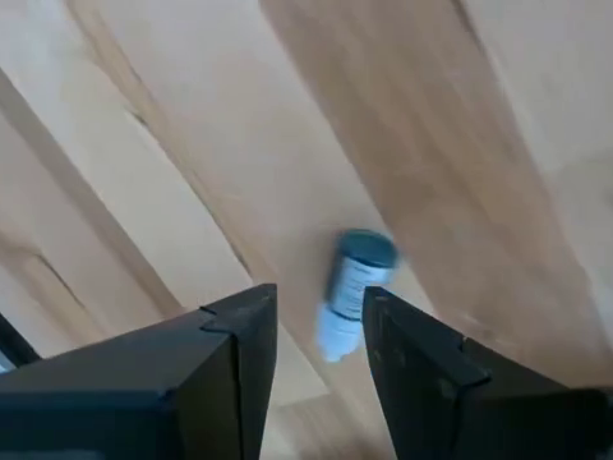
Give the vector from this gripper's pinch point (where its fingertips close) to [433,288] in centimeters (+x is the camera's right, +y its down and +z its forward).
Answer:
(3.7, 0.1, 3.0)

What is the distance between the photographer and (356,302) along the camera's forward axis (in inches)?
5.41

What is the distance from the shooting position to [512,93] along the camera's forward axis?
110 mm

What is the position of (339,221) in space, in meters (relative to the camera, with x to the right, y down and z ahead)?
(0.010, -0.003, 0.137)

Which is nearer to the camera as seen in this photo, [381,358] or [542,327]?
[381,358]

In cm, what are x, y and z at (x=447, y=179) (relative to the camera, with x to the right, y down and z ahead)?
(4.1, -1.5, 12.3)

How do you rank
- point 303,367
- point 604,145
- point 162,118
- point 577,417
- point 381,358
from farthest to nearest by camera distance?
point 303,367 → point 162,118 → point 604,145 → point 381,358 → point 577,417

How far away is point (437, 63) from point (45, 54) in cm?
12.5

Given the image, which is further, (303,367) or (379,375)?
(303,367)

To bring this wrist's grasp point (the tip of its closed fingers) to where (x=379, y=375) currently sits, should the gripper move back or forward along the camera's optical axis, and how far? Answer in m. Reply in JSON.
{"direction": "back", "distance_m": 0.018}

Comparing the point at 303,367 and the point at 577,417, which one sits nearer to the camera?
the point at 577,417

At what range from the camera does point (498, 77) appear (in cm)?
10.9

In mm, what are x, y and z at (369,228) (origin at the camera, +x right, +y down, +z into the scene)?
(20, -1, 135)

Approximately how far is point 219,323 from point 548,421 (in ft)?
0.172

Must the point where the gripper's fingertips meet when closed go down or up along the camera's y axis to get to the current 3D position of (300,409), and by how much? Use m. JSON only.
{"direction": "down", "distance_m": 0.059}

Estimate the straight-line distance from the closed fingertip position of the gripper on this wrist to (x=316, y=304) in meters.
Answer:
0.045

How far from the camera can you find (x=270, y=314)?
3.58 inches

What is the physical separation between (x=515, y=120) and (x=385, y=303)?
2.46 inches

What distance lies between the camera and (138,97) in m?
0.133

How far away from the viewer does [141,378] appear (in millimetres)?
48

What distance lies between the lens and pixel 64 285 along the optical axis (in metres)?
0.180

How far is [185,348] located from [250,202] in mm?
85

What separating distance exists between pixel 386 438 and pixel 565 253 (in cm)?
10.5

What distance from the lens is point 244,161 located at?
5.31 inches

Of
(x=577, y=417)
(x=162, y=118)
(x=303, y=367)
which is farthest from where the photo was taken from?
(x=303, y=367)

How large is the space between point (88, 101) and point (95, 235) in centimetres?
5.4

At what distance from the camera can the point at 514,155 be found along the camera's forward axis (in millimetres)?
116
